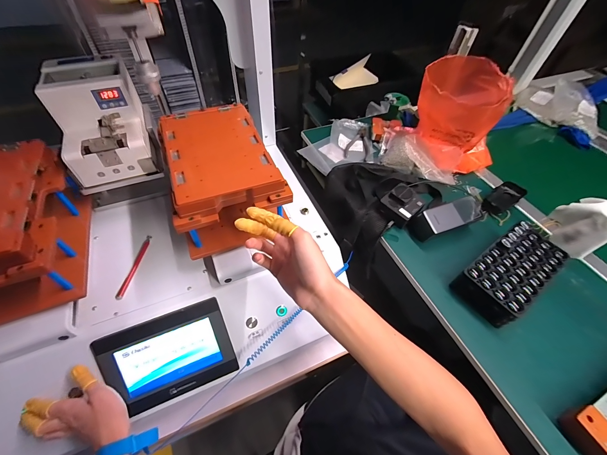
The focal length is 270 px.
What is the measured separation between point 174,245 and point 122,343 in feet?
0.615

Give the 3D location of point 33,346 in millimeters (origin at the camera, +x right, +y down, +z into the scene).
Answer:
(-408, 180, 413)

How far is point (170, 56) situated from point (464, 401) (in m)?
1.428

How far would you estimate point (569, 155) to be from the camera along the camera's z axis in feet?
2.647

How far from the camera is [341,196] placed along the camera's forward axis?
0.642m

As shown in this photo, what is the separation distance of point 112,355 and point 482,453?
530 millimetres

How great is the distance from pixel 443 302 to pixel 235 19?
0.680 metres

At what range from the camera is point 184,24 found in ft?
3.474

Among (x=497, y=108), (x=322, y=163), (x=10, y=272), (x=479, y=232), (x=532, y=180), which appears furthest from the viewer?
(x=532, y=180)

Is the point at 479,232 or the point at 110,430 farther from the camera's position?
the point at 479,232

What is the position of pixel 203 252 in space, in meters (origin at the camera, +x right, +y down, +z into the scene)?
(-0.182, 0.046, 0.498)

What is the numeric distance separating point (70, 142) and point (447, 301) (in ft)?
2.326

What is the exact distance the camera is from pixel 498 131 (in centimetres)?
95.5

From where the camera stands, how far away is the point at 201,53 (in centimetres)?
113.9

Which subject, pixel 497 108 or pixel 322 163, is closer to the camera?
pixel 497 108

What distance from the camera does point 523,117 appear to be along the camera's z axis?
858 millimetres

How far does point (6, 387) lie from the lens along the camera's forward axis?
0.421m

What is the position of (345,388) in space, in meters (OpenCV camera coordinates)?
(0.085, 0.324, 0.551)

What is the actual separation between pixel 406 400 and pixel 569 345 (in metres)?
0.338

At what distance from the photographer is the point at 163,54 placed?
3.656 ft

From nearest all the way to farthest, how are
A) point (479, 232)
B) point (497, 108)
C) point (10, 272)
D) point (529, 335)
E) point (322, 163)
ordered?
1. point (10, 272)
2. point (529, 335)
3. point (497, 108)
4. point (479, 232)
5. point (322, 163)

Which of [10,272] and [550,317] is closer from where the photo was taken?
[10,272]

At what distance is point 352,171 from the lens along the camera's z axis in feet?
2.084
